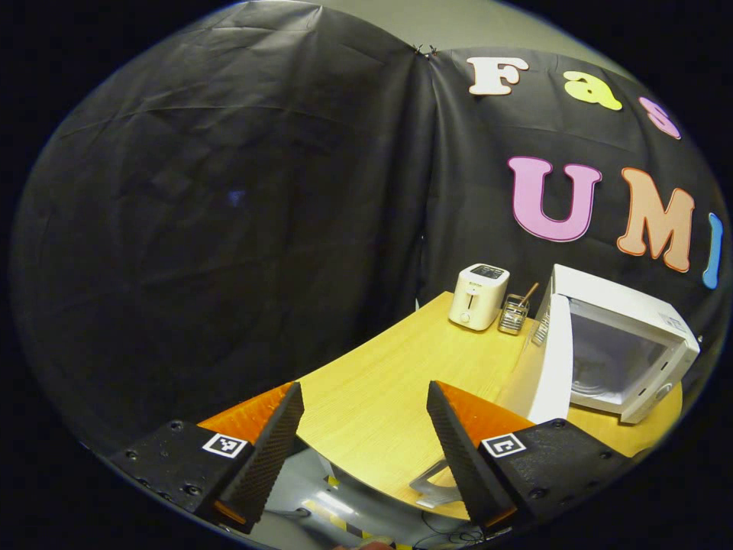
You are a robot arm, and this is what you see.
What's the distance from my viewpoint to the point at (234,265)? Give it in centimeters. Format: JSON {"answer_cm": 40.8}
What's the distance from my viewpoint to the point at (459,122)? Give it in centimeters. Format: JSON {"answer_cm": 72.0}
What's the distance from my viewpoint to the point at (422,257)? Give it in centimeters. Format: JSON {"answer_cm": 94.1}
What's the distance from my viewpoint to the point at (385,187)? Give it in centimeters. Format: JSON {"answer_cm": 65.1}
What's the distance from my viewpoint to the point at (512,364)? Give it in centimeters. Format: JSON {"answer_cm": 45.5}
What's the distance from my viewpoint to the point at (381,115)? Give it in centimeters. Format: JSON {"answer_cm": 57.2}
